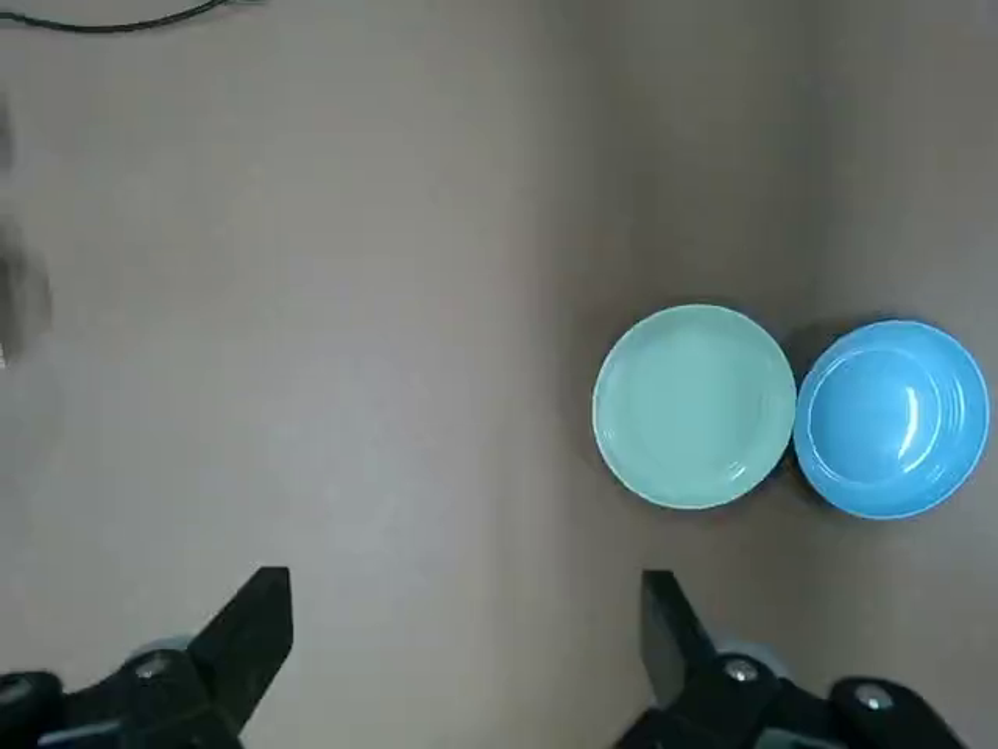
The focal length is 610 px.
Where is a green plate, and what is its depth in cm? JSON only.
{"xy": [694, 397], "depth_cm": 60.1}
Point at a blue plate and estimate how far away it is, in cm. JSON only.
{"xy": [892, 404], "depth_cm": 60.7}
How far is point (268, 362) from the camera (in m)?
0.595
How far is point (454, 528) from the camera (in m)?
0.615
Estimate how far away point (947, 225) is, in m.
0.603
